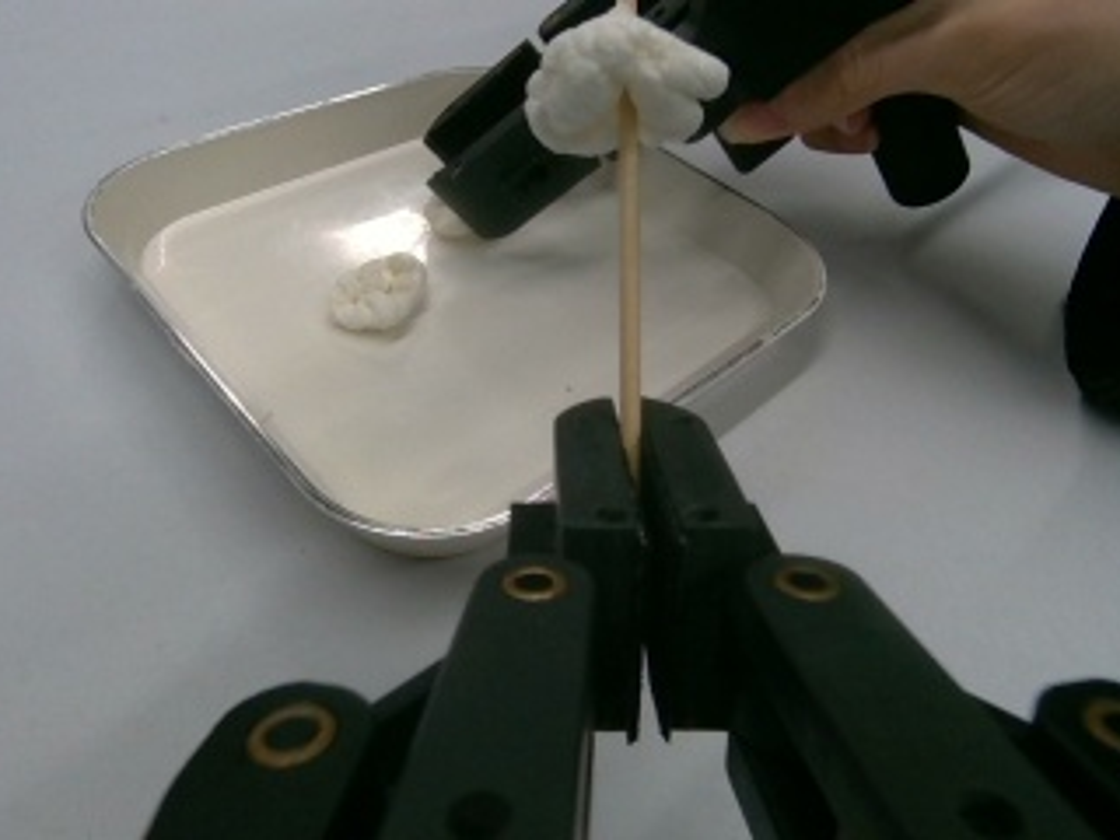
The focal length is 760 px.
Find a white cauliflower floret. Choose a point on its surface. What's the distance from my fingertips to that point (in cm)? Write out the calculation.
Where the fingertips would meet: pixel (607, 470), depth ≈ 11.4 cm
White cauliflower floret: pixel (376, 292), depth ≈ 18.8 cm
Ahead = object depth - fingertip depth = 18.8 - 11.4 = 7.4 cm
Right of the fingertips ≈ -5.1 cm
Down from the fingertips ≈ -3.9 cm
Straight-line distance = sqrt(ahead^2 + right^2 + down^2) = sqrt(7.4^2 + (-5.1)^2 + (-3.9)^2) = 9.8 cm
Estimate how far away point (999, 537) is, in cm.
17.0
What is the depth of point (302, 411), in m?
0.171
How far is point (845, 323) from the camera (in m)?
0.216
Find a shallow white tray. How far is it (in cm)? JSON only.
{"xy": [400, 418], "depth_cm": 17.2}
